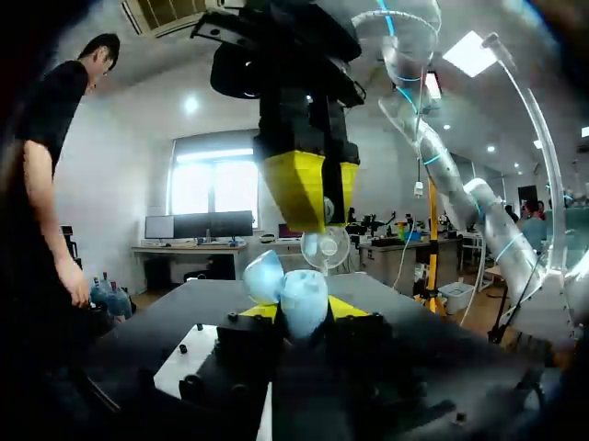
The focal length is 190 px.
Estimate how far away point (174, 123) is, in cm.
210.5
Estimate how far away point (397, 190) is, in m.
2.805
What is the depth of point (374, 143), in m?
2.766
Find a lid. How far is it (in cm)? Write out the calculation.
Pixel: (265, 275)
Opposite edges: (247, 289), (283, 271)
Span in the image = sqrt((283 - 247)**2 + (289 - 271)**2) = 40 px
True span ~ 2.3 cm
Depth = focal length * true span / span in the image = 190 * 2.3 / 40 = 10.9 cm
